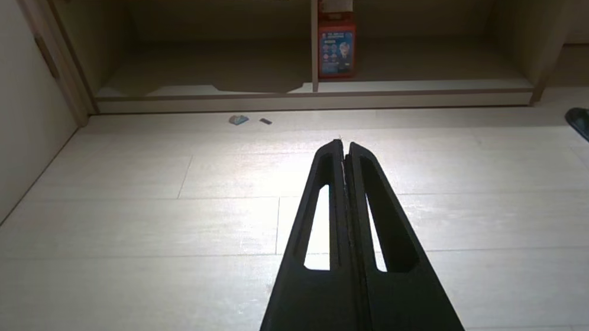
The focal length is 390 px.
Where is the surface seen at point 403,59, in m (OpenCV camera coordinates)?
(0.437, -0.424, 1.525)

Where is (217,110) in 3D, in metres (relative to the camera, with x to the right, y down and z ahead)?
(-0.276, -0.202, 1.416)

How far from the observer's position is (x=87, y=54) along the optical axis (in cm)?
137.0

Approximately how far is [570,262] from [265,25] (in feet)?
4.641

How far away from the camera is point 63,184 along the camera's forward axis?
3.789 ft

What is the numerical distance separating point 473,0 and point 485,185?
3.157 feet

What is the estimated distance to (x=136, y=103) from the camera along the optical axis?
4.607ft

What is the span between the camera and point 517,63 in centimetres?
143.7

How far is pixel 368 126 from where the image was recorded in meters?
1.315

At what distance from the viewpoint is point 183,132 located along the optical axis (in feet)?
4.360

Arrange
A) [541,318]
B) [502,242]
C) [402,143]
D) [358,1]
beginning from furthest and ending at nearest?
[358,1] → [402,143] → [502,242] → [541,318]

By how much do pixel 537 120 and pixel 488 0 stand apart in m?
0.614

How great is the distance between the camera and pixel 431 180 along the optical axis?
1095 mm

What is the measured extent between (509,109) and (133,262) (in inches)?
51.66

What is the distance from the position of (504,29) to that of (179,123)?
4.365ft

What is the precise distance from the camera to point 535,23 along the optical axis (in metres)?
1.321

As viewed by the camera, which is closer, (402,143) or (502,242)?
(502,242)

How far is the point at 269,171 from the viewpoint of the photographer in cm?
115.4

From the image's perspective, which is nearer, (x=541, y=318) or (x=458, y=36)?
(x=541, y=318)

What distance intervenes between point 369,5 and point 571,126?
35.90 inches

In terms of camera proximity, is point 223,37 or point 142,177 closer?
point 142,177

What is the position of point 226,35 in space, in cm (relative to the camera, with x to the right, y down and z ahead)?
(-29.8, -58.0, 173.4)

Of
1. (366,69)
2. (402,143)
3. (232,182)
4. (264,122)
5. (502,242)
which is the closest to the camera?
(502,242)
